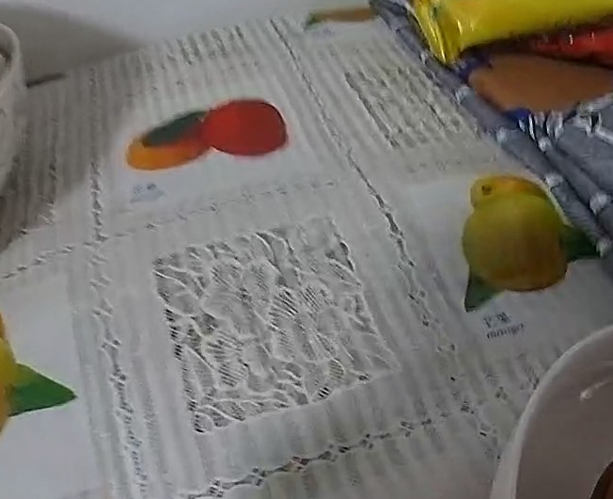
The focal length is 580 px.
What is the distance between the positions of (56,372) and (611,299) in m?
0.233

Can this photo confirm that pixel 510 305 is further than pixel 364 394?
Yes

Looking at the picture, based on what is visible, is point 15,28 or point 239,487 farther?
point 15,28

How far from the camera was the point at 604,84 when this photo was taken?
326 millimetres

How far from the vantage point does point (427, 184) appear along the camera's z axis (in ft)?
0.873

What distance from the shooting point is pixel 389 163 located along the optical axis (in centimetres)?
27.8

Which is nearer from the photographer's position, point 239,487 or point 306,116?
point 239,487

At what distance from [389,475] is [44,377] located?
0.136 metres

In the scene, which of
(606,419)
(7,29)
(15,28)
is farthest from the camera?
(15,28)

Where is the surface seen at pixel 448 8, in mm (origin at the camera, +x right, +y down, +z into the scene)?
(73, -136, 294)

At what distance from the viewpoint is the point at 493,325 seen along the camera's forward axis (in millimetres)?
219

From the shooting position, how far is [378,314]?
8.74 inches

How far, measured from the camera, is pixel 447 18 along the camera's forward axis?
29.9cm

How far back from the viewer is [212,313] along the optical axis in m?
0.223

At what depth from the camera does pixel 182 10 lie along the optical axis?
369mm

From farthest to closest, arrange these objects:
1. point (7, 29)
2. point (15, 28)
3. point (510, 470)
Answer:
point (15, 28)
point (7, 29)
point (510, 470)

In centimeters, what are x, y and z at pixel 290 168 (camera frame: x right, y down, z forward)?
(-0.8, -3.9, 27.6)

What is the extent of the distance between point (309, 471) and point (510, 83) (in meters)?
0.242

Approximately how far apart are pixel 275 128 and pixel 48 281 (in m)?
0.136

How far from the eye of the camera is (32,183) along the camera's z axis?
28.0 centimetres

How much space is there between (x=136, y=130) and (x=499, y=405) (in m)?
0.229

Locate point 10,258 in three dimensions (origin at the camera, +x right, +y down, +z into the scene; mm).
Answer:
(-137, -2, 244)

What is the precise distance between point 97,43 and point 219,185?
17.9 cm
